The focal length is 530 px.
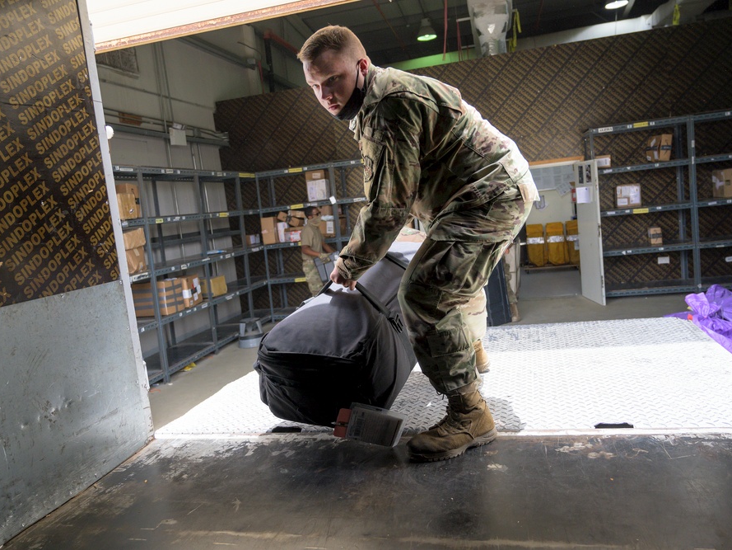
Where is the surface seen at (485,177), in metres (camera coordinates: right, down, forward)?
(0.45, -0.37, 2.02)

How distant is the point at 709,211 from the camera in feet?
24.6

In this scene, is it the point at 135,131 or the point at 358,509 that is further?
the point at 135,131

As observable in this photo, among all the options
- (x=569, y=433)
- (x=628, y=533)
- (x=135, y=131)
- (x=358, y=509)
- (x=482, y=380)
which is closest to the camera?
(x=628, y=533)

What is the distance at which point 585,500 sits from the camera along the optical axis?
5.25 feet

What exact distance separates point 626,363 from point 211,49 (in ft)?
25.2

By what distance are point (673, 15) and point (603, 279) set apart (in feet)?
16.9

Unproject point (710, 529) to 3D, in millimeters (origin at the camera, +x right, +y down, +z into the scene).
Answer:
(909, 672, 1409)

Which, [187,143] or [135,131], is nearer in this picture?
[135,131]

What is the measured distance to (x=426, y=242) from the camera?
204 cm

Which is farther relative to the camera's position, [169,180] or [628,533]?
[169,180]

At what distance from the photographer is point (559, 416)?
2283mm

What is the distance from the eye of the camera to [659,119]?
7.15 metres

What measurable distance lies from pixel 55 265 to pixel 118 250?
36 cm

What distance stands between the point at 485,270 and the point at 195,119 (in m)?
7.08

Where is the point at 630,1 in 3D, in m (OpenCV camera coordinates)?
(5.21, -5.39, 10.51)

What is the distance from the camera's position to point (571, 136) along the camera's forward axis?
7.80 meters

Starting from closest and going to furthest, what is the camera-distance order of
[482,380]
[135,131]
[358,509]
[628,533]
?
[628,533] → [358,509] → [482,380] → [135,131]

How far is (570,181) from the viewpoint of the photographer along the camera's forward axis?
35.5ft

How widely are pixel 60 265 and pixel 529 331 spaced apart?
115 inches

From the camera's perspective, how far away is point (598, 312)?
6.74 meters

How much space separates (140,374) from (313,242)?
17.0 ft

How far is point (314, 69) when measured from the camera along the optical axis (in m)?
1.90
